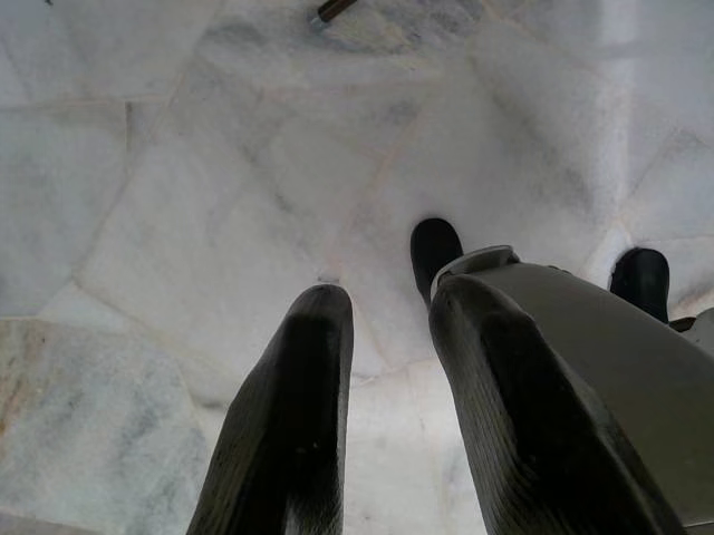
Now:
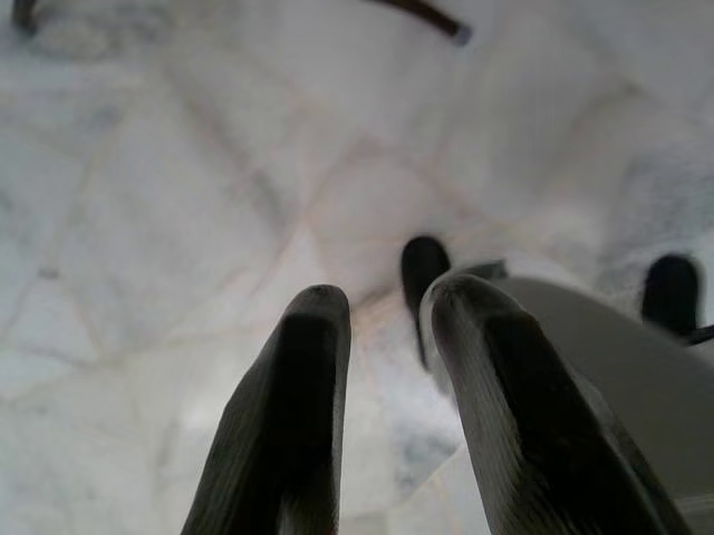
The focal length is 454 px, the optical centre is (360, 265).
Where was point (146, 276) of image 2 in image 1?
[35, 283]
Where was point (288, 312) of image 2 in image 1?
on the gripper
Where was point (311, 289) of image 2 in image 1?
on the gripper
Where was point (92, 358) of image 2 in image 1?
out of view
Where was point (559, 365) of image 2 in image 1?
on the gripper
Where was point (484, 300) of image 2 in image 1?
on the gripper
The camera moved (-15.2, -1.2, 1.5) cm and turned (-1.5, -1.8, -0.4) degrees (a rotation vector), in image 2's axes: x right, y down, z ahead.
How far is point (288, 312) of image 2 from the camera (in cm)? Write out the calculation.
Same point in image 1: it moves with the camera, so can't triangulate
Depth ~ 8.4 cm
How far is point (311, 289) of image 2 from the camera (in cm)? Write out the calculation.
Same point in image 1: it moves with the camera, so can't triangulate
Depth ~ 9.6 cm
